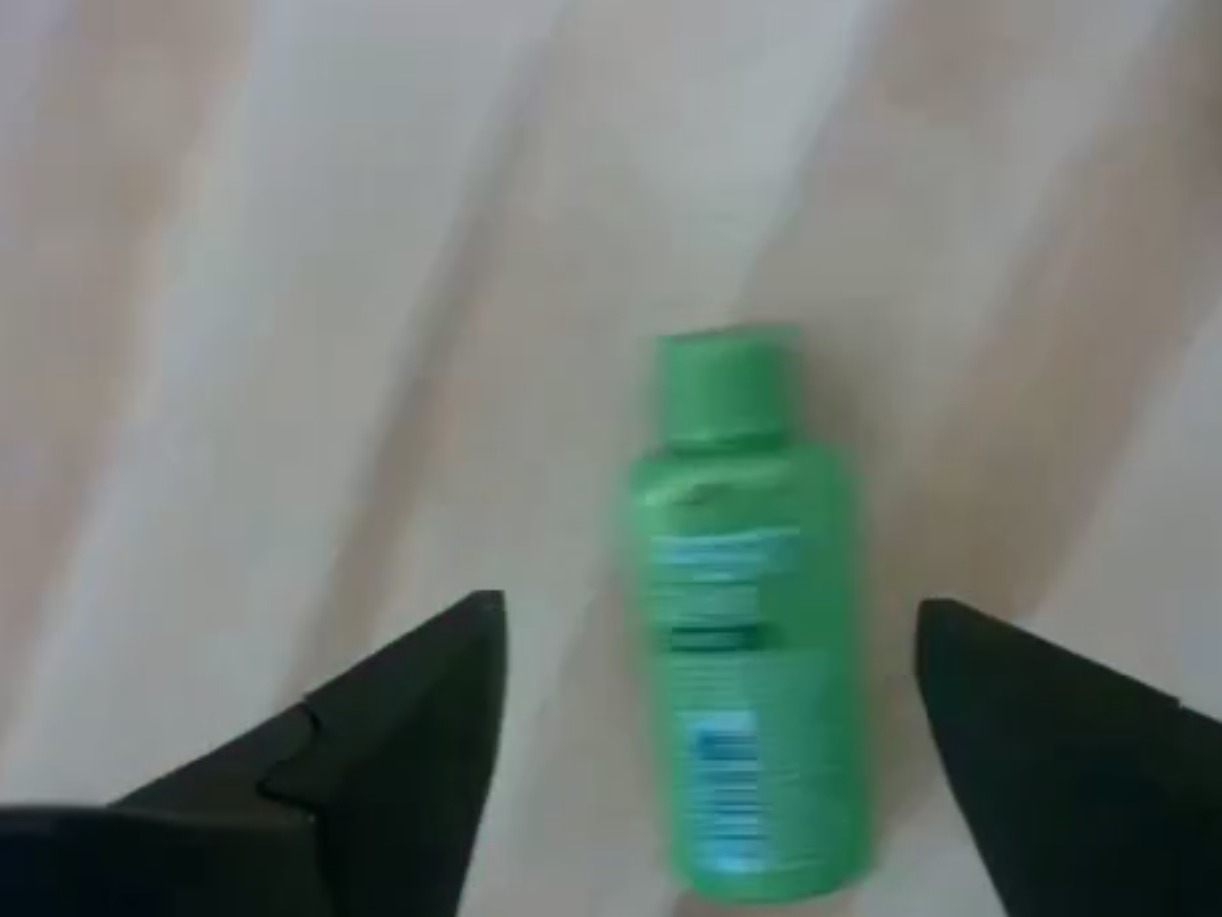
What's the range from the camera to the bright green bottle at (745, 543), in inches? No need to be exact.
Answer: Roughly 5 inches.
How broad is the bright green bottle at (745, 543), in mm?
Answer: Roughly 35 millimetres.
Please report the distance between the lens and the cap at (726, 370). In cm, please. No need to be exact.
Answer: Roughly 13 centimetres.
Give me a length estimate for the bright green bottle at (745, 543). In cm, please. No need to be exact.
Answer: Roughly 10 centimetres.
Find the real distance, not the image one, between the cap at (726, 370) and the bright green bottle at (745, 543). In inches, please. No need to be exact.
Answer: Roughly 1 inch.
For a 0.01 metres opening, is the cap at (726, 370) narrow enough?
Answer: Nope.
